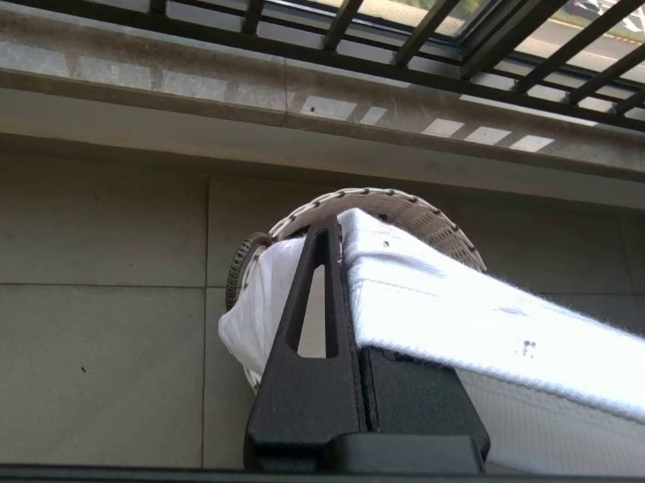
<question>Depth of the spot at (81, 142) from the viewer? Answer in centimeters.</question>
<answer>78.8</answer>
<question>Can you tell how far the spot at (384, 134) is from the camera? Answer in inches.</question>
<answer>31.8</answer>
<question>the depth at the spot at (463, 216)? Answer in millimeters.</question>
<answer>1167</answer>
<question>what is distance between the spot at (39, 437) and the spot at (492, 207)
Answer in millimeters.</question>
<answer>1145</answer>
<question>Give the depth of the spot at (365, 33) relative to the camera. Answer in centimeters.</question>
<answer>75.6</answer>
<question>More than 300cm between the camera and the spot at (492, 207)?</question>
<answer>No.</answer>
